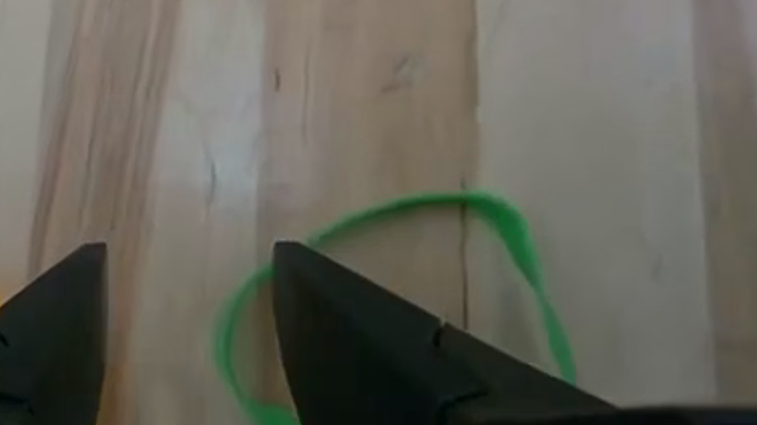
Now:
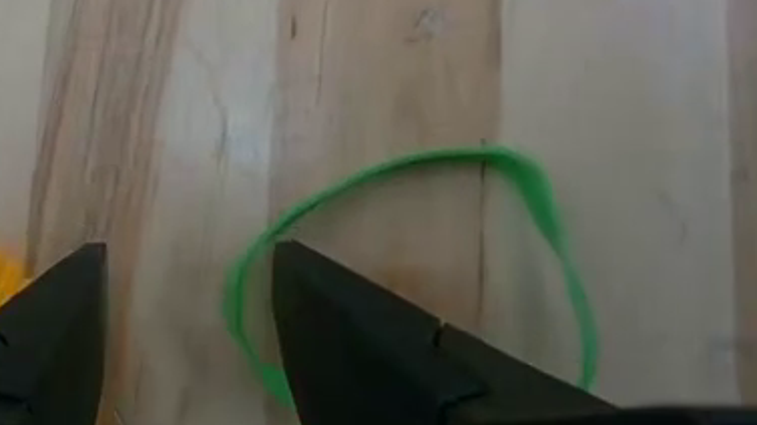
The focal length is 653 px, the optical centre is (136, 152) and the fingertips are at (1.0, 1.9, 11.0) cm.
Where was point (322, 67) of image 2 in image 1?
[305, 116]
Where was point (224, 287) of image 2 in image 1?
[215, 329]
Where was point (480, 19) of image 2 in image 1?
[457, 66]
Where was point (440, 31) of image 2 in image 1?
[420, 78]
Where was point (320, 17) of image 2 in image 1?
[302, 67]
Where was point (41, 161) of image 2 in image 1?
[40, 205]
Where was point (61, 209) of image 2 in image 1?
[59, 253]
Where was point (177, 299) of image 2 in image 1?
[172, 340]
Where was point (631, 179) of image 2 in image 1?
[606, 217]
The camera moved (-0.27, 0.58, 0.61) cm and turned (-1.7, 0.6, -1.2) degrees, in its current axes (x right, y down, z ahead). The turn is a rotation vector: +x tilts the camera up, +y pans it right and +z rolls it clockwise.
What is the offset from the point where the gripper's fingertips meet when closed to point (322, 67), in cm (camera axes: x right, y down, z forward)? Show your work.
Match in image 1: (305, 116)
Lens distortion: small
Corrected for the turn = (305, 116) rotated by (1.7, -0.6, 1.2) degrees = (299, 100)
Disparity in y = 100 − 67 = 33 px
Pixels from centre = 100 − 152 = -52 px
Depth = (focal length × move down − pixels from centre × move ahead) / disparity = (653 × 0.58 − (-52) × 0.61) / 33 = (378.74 − (-31.72)) / 33 = 410.46 / 33 = 12.4 cm
Right of the camera = (x − centre x) × depth / focal length = (322 − 136) × 12.4 / 653 = 3.5 cm
Down from the camera = (y − centre y) × depth / focal length = (67 − 152) × 12.4 / 653 = -1.6 cm
From the fingertips = (right, down, depth) − fingertips = (3.5, -1.6, 12.4) − (1.0, 1.9, 11.0) = (2.5, -3.5, 1.4) cm
Would closing now pinch that exact spot? no
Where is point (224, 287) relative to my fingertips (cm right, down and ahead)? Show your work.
Match in image 1: (215, 329)
Lens distortion: small
Corrected for the turn = (215, 329) rotated by (1.7, -0.6, 1.2) degrees = (204, 310)
Disparity in y = 310 − 287 = 23 px
Pixels from centre = 310 − 152 = 158 px
Depth = (focal length × move down − pixels from centre × move ahead) / disparity = (653 × 0.58 − 158 × 0.61) / 23 = (378.74 − 96.38) / 23 = 282.36 / 23 = 12.3 cm
Right of the camera = (x − centre x) × depth / focal length = (224 − 136) × 12.3 / 653 = 1.7 cm
Down from the camera = (y − centre y) × depth / focal length = (287 − 152) × 12.3 / 653 = 2.5 cm
From the fingertips = (right, down, depth) − fingertips = (1.7, 2.5, 12.3) − (1.0, 1.9, 11.0) = (0.7, 0.6, 1.3) cm
Would closing now pinch that exact spot? maybe
